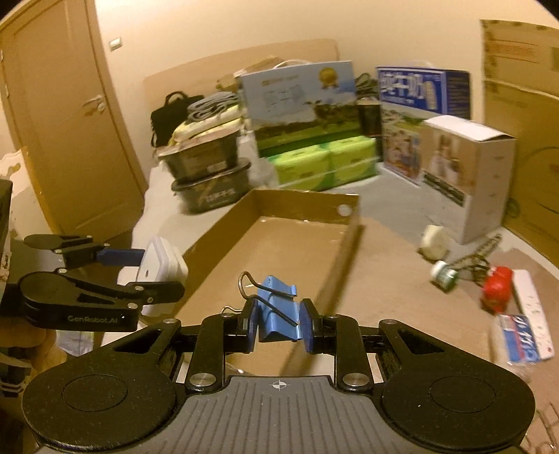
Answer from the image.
| the spot at (239, 36) z distance from camera (meters) | 1.294 |
| estimated depth of the spot at (209, 364) (meters) | 0.064 |
| estimated 3D distance, the spot at (101, 65) to the spot at (147, 333) (meters) | 1.851 |
| estimated 3D distance, the spot at (239, 36) to the spot at (96, 75) (meters) | 0.957 |
| foreground pick, the spot at (147, 333) vs the spot at (101, 65) | spot at (147, 333) |
